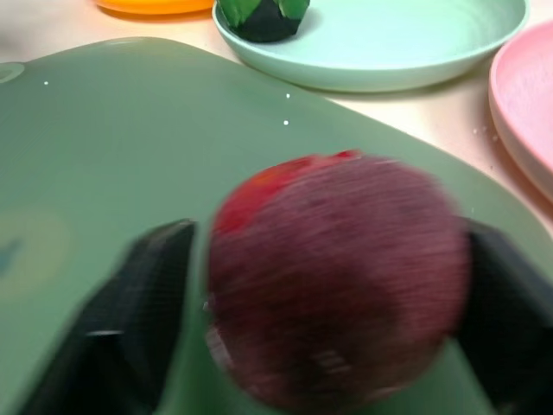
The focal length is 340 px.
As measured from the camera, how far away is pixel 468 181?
0.463 feet

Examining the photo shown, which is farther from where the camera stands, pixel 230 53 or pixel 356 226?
pixel 230 53

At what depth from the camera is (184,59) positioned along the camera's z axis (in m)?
0.226

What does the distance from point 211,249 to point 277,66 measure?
143mm

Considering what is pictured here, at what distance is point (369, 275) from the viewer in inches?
2.52

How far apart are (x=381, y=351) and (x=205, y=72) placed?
19.6 centimetres

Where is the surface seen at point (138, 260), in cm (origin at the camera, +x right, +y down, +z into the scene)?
(-2.7, 1.1, 7.0)

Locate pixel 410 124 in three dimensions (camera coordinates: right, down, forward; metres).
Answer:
(0.069, -0.041, 0.171)

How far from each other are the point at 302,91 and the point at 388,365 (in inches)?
6.27

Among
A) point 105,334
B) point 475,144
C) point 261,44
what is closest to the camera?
point 105,334

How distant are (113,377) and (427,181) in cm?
7.2

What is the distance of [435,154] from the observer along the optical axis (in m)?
0.153

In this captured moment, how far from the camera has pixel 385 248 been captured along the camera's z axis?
2.58 inches

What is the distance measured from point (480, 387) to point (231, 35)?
22.4 cm

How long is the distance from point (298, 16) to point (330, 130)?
103mm

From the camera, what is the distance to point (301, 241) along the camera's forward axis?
6.6 cm

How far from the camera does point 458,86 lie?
0.186 metres

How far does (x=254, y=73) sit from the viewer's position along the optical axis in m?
0.208

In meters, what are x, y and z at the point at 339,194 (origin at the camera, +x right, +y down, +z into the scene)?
(0.014, -0.002, 0.071)

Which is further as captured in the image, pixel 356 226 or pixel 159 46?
pixel 159 46

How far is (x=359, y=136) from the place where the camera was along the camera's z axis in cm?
16.4

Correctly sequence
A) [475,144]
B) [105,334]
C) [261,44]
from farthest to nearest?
1. [261,44]
2. [475,144]
3. [105,334]

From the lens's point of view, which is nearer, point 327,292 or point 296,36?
point 327,292
